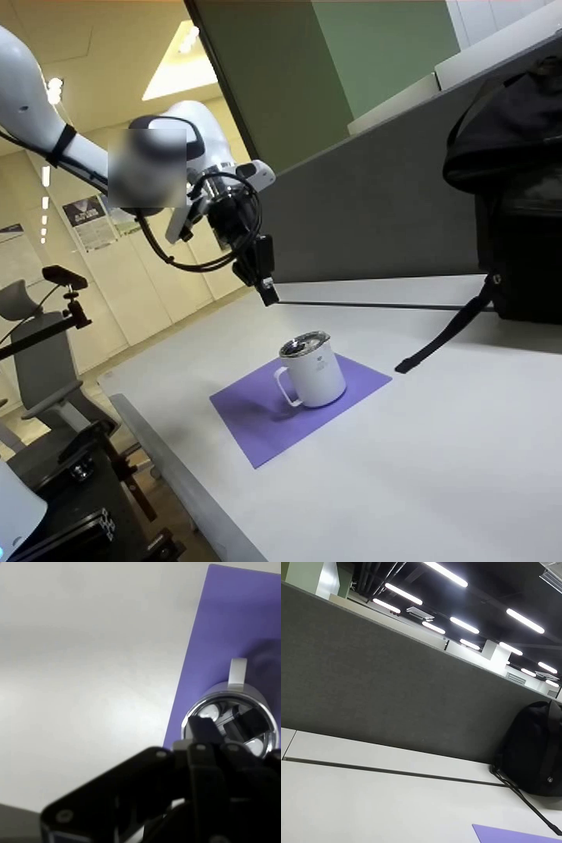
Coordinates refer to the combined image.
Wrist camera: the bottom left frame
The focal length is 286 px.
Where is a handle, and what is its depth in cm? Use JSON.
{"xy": [237, 671], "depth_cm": 26.5}
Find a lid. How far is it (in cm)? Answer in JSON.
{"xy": [233, 707], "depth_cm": 26.6}
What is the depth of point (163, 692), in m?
0.377
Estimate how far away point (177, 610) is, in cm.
35.4
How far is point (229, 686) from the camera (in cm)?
26.8
